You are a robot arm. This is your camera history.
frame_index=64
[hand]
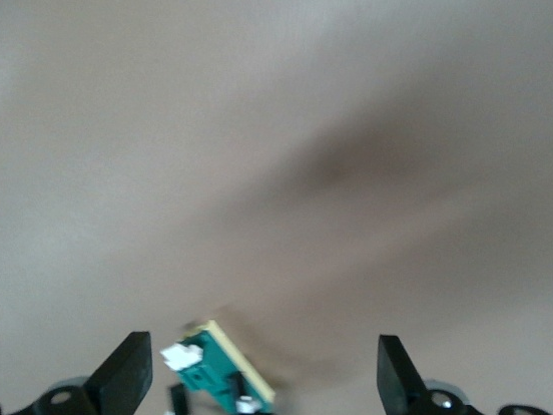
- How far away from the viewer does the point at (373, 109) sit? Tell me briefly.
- 299 mm.
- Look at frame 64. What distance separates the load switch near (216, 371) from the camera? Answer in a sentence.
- I'd say 397 mm.
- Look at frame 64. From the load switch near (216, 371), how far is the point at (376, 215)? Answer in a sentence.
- That's roughly 226 mm.
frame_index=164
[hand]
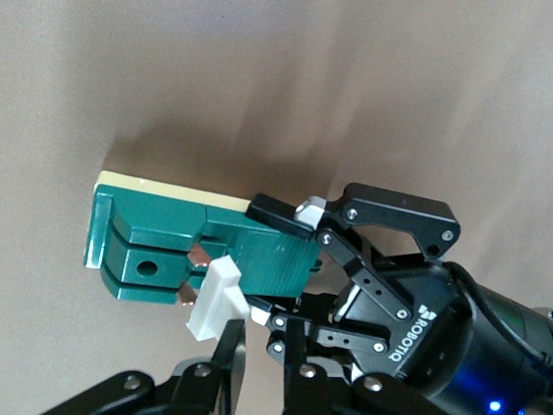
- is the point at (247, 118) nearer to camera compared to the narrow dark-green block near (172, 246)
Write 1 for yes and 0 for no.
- 0
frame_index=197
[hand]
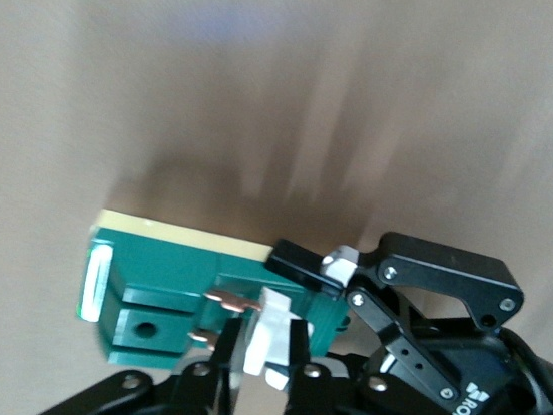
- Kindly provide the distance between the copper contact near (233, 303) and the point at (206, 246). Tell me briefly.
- Roughly 32 mm.
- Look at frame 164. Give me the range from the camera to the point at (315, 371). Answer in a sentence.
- It's roughly 118 mm from the lens.
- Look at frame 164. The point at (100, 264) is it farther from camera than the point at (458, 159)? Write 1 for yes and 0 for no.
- 0
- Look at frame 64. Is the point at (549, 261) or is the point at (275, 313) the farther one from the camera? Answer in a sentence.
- I think the point at (275, 313).
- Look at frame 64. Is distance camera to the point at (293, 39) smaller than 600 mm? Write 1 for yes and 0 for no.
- 1
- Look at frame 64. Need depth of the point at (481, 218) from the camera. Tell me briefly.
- Somewhere near 314 mm.
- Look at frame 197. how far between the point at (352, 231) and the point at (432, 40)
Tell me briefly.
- About 96 mm.
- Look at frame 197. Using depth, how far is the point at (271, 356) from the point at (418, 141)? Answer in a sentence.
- I get 119 mm.
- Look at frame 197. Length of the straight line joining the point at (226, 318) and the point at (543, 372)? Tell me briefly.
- Close to 133 mm.
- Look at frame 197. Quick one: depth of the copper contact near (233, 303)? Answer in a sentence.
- The depth is 158 mm.
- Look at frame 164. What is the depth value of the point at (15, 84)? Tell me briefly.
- Estimated at 173 mm.
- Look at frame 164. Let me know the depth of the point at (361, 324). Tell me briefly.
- 213 mm from the camera.
